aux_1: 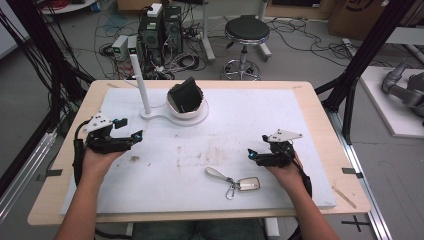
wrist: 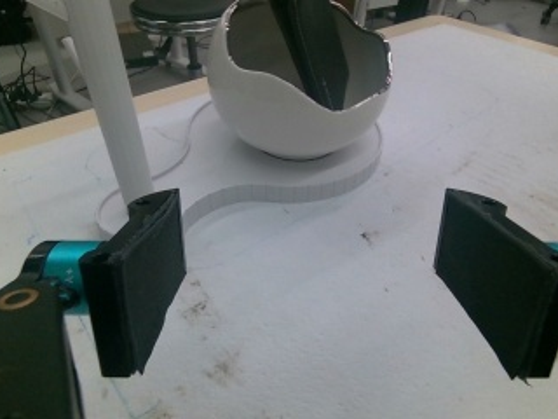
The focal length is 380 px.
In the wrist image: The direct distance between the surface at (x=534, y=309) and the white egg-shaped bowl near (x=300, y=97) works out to 18.3 centimeters.
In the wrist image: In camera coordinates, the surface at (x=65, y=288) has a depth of 7.5 centimeters.
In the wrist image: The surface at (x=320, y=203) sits 27.9 centimeters from the camera.
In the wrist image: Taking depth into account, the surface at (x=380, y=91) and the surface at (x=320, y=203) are 8.8 centimeters apart.
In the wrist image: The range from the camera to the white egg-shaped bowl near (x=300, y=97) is 22.9 centimeters.
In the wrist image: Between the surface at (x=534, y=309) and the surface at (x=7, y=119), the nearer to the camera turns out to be the surface at (x=534, y=309).
